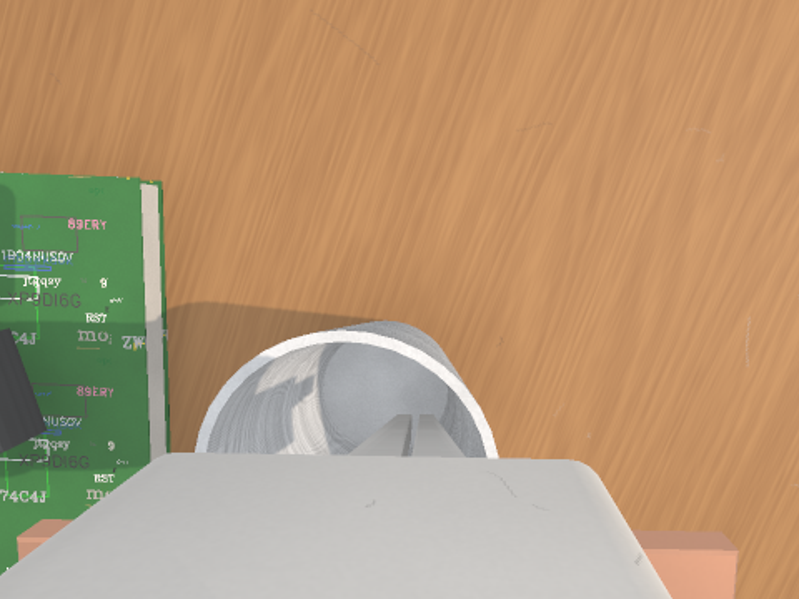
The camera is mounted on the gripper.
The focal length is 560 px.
The gap from the gripper tips to the book located at column 69, row 341 is around 152 millimetres.
Ignoring sideways offset, the surface at column 258, row 336 is ahead of the fingertips along the tool axis by 74 millimetres.
The left/right displacement of the surface at column 441, row 310 relative to the tool tip is 6 millimetres to the right.
Relative to where the gripper currently aims, the surface at column 258, row 336 lies 71 millimetres to the left and 12 millimetres up.
